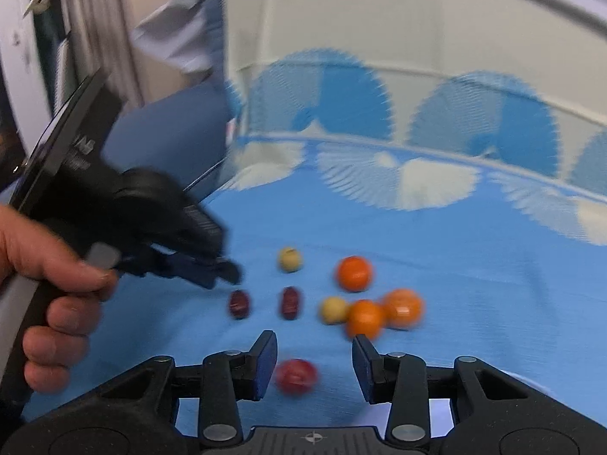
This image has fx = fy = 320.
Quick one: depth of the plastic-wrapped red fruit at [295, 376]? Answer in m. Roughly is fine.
~0.24 m

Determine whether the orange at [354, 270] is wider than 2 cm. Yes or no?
Yes

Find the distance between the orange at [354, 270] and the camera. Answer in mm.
~316 mm

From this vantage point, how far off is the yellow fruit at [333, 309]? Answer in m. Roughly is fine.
~0.29 m

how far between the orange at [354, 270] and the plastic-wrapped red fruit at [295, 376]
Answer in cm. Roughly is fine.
~13 cm

